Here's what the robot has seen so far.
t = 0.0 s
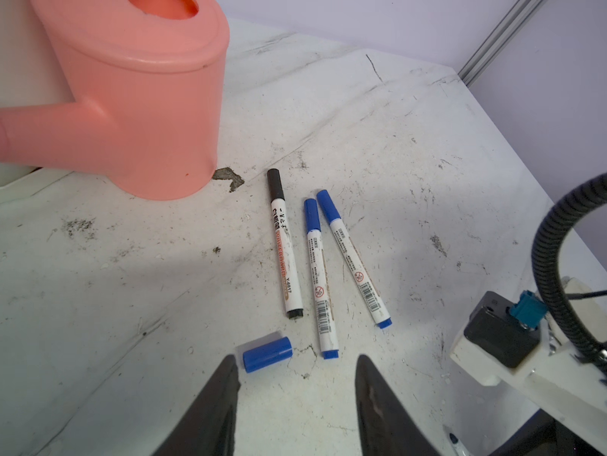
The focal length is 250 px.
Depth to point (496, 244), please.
~36 centimeters
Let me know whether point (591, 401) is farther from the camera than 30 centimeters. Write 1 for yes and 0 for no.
0
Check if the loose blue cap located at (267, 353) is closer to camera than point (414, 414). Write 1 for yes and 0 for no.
1
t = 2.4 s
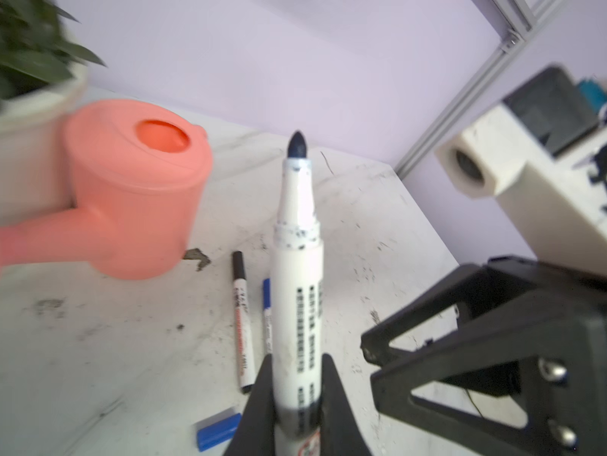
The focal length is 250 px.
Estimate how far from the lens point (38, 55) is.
~12 centimeters
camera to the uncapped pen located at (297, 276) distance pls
~6 centimeters
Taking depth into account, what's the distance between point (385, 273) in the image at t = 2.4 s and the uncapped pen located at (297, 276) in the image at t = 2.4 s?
~41 centimeters
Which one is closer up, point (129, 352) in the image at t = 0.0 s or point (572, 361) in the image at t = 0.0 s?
point (572, 361) in the image at t = 0.0 s
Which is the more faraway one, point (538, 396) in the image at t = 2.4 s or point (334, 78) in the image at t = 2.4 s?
point (334, 78) in the image at t = 2.4 s
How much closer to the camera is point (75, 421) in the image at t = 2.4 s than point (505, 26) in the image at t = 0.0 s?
37 centimeters
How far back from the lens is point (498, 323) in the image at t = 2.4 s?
~10 centimeters
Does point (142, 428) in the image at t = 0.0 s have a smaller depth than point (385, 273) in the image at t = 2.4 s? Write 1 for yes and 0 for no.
1
